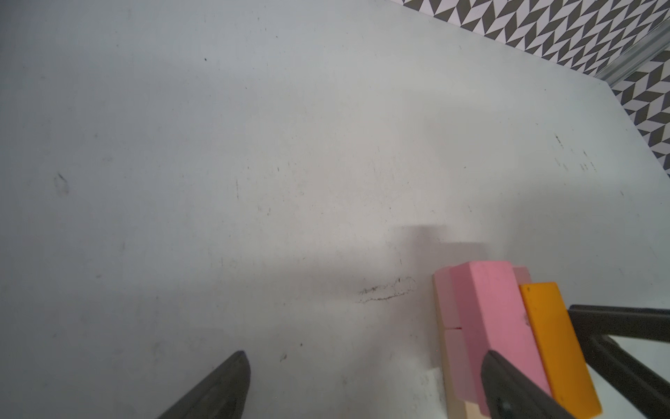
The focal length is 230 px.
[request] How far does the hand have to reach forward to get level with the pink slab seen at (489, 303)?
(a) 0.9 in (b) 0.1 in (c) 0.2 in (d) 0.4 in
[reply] (a)
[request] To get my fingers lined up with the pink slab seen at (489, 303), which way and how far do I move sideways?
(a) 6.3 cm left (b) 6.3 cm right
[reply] (b)
